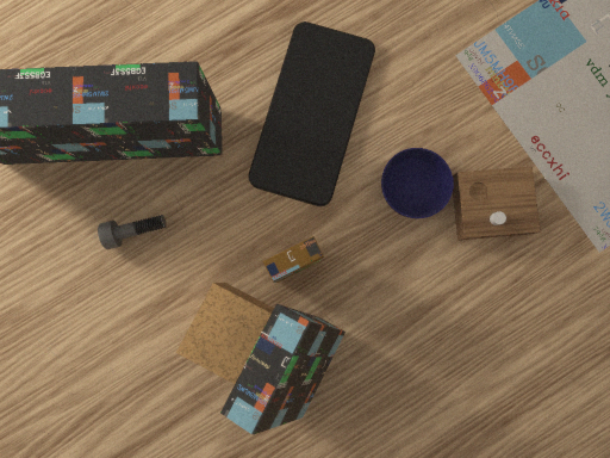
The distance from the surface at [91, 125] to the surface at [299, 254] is 16.8 centimeters.
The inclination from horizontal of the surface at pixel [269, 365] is 18°.
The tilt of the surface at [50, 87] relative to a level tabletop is 0°.
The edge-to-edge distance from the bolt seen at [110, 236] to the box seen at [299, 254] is 9.2 centimeters.
